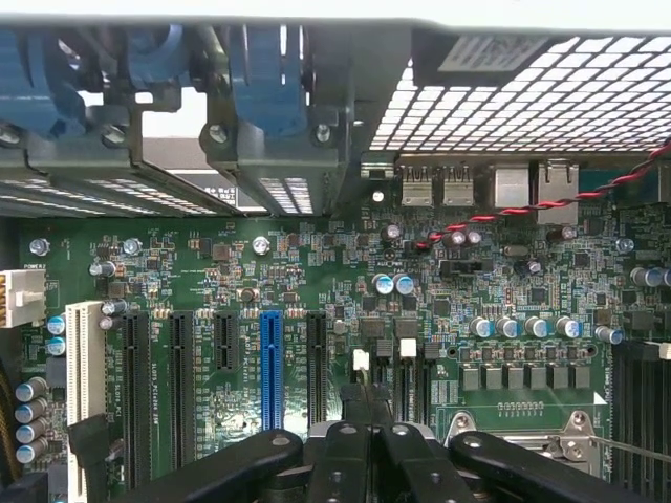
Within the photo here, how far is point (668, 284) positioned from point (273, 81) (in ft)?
0.683

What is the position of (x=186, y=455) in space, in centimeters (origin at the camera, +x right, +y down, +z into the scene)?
(-6.8, 9.1, 18.8)

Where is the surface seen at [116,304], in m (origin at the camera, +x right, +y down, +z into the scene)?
(-0.096, 0.021, 0.181)

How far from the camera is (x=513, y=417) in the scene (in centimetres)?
19.4

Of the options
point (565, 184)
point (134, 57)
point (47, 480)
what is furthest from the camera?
point (47, 480)

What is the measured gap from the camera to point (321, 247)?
19.2 centimetres

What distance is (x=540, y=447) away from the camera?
19.1cm

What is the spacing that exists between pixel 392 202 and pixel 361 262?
0.102 ft

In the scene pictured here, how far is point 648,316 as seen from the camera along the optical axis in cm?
19.2

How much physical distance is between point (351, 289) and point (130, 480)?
131mm

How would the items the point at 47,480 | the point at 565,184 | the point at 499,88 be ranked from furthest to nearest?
the point at 47,480 → the point at 565,184 → the point at 499,88

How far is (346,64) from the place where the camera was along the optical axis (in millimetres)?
79

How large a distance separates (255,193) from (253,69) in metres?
0.055

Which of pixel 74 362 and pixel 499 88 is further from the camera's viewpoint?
pixel 74 362

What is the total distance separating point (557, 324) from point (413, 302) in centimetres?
7.0

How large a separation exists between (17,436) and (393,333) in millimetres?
174

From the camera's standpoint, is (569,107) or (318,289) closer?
(569,107)

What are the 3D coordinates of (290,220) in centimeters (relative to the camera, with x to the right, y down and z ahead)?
(-2.0, -1.7, 19.1)

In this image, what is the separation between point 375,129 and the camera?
0.417 ft

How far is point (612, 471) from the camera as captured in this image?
0.643ft

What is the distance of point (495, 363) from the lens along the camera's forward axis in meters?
0.194

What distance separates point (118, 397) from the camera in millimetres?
190

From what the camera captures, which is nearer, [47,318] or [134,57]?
[134,57]
